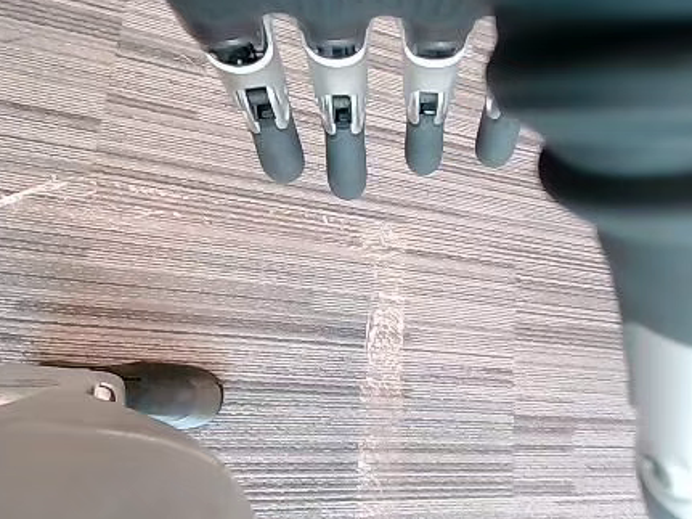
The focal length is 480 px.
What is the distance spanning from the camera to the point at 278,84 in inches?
5.63

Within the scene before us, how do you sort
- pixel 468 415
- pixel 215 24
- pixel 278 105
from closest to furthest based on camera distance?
pixel 215 24 → pixel 278 105 → pixel 468 415

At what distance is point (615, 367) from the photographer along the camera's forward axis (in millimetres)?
667

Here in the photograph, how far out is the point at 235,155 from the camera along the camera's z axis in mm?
559

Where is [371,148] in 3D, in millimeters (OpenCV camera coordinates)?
(32, -139, 602)

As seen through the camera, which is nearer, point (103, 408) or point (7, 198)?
point (103, 408)

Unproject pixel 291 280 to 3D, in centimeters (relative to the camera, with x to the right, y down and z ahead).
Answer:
(-6.2, 2.4, 56.2)

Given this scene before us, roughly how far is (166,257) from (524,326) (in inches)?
17.64

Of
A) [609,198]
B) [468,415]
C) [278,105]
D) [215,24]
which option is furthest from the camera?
[468,415]

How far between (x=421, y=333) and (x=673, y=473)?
0.527 meters

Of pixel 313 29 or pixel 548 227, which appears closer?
pixel 313 29

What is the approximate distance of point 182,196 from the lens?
1.774 ft

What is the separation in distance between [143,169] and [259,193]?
122 mm

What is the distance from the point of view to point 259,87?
140 millimetres

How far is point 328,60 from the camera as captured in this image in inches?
5.18

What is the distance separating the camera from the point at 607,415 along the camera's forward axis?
0.653m

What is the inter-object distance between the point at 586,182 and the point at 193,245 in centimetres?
51.5

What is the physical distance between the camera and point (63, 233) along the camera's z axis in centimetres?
51.2

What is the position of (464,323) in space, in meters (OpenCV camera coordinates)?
(0.151, 0.081, 0.610)

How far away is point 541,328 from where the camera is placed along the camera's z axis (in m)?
0.639

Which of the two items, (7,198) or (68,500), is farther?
(7,198)

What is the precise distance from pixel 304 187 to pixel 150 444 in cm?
41.6

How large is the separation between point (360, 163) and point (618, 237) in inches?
4.84
